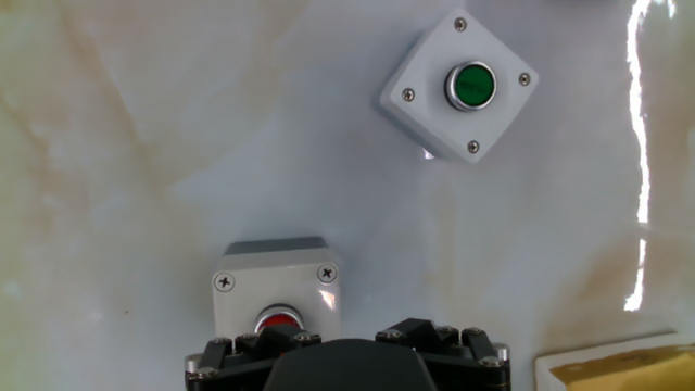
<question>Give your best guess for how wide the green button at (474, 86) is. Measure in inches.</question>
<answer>0.9 in</answer>
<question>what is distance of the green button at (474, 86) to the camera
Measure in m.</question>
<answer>0.293 m</answer>
